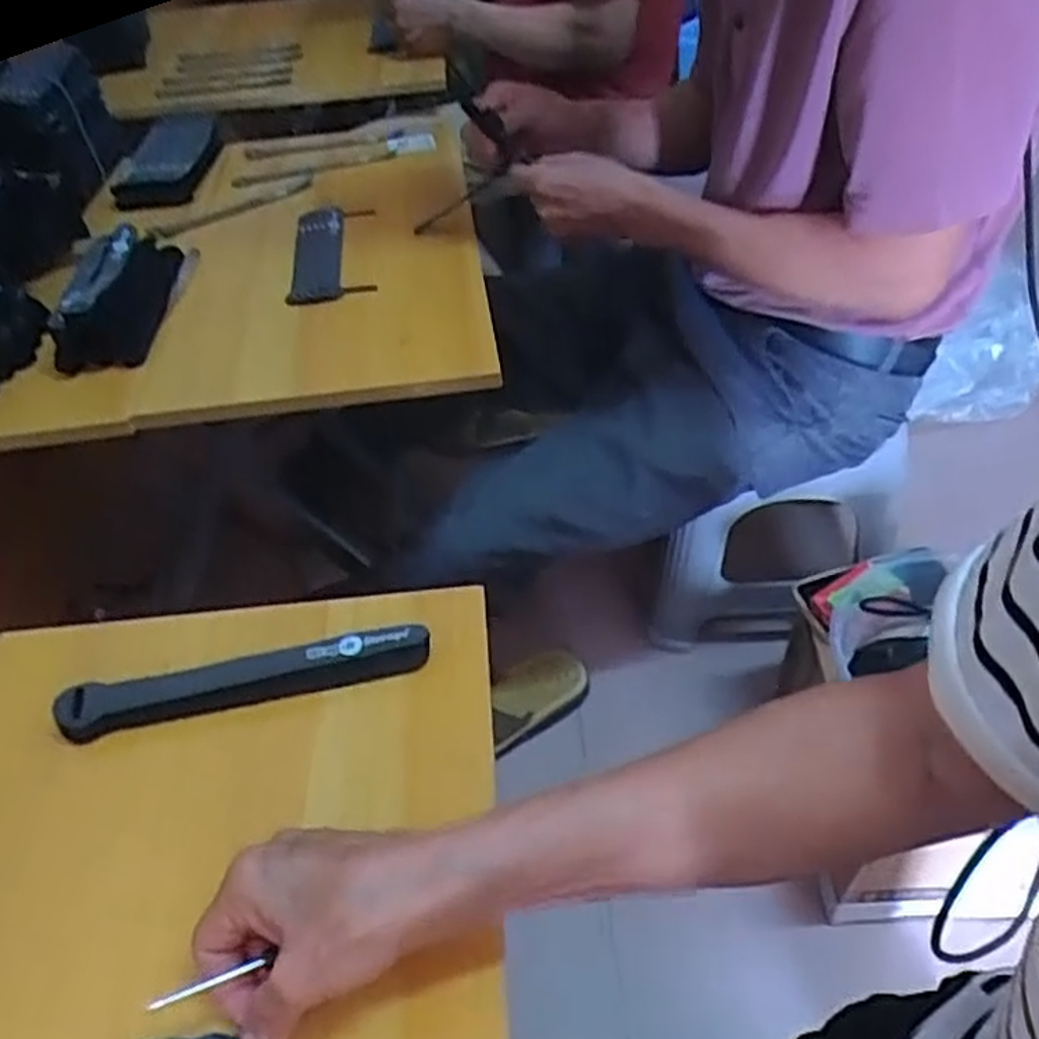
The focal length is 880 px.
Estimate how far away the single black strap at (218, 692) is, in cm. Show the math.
Endpoints: (54, 720), (429, 637)
Actual size ≈ 21.2 cm
Size in pixels = √((429 - 54)² + (720 - 637)²) = 384 px
Depth = focal length · actual size / size in pixels = 880 · 21.2 / 384 = 48.6 cm
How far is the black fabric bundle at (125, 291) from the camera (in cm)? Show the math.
Endpoints: (132, 226), (67, 376)
Actual size ≈ 14.8 cm
Size in pixels = √((132 - 67)² + (376 - 226)²) = 163 px
Depth = focal length · actual size / size in pixels = 880 · 14.8 / 163 = 79.9 cm
